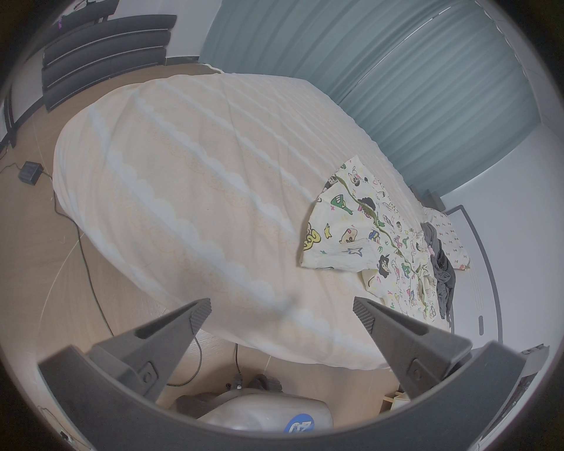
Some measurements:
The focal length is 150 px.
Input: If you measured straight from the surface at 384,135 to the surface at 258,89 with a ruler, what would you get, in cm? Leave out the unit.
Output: 147.4
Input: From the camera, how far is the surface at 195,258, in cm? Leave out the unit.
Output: 11.4
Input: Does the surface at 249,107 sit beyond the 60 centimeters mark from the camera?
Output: No
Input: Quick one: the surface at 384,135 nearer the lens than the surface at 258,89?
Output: No
